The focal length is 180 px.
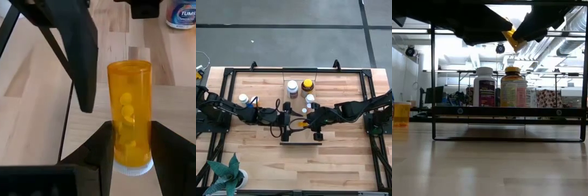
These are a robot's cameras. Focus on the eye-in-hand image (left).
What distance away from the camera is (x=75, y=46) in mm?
81

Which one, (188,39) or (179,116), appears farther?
(188,39)

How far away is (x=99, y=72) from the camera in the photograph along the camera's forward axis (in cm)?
32.2

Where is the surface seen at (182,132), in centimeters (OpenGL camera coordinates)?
(11.0, -4.5, -22.0)

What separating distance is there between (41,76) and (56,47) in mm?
129

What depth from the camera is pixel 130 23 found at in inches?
14.77

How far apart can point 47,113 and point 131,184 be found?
0.550 feet

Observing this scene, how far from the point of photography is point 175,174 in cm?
6.5

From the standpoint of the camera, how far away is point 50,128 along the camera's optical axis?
0.278 metres

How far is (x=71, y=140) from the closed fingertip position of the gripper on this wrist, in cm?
13.5

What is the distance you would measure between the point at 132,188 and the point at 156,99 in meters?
0.120

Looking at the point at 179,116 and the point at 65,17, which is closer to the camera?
the point at 65,17

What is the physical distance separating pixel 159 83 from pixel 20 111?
23.7cm

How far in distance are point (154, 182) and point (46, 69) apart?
255 mm

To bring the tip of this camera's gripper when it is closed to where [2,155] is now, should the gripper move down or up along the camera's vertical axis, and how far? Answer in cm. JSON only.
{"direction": "down", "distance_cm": 6.3}

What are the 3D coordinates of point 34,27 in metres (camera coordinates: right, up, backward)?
(-0.132, 0.147, -0.381)

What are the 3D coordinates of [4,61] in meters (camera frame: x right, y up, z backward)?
(-0.172, 0.068, -0.346)

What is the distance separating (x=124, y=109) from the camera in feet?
0.298

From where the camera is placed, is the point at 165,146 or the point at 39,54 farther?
the point at 39,54

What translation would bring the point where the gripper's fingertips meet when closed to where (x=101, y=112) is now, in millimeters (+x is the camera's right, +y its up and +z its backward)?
(-17, -1, -133)

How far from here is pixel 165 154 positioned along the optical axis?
0.073 meters

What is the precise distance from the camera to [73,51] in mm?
82

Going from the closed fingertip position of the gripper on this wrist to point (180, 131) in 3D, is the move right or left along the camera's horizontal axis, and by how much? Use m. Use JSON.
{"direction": "right", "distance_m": 0.086}

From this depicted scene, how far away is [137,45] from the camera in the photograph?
1.138 feet

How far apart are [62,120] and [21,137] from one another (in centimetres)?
6.3

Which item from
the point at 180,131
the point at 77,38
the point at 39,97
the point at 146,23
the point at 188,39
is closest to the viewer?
the point at 77,38

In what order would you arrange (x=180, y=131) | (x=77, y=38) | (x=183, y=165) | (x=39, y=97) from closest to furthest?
(x=183, y=165) < (x=77, y=38) < (x=180, y=131) < (x=39, y=97)
